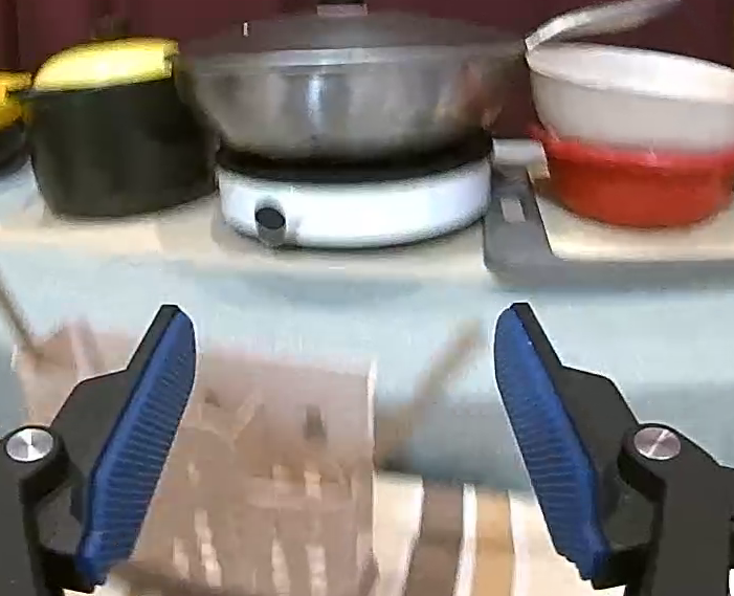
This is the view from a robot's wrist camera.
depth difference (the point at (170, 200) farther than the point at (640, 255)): 17 cm.
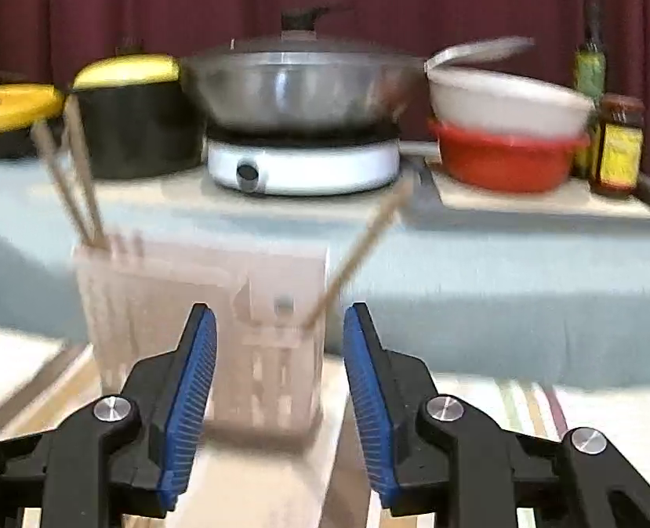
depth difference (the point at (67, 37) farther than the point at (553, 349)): 47 cm.
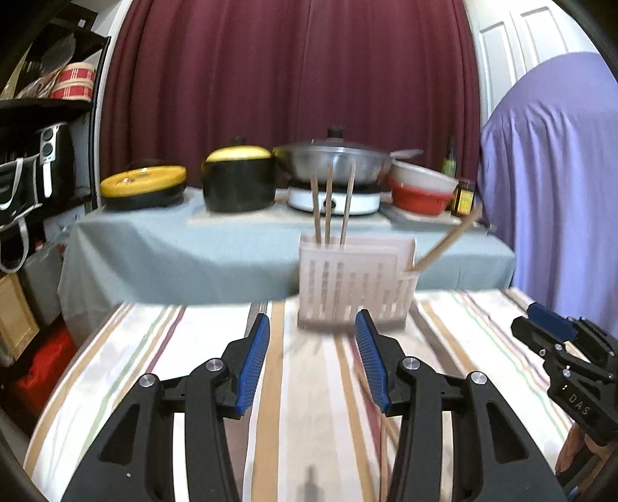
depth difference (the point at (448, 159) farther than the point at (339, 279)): 33 cm.
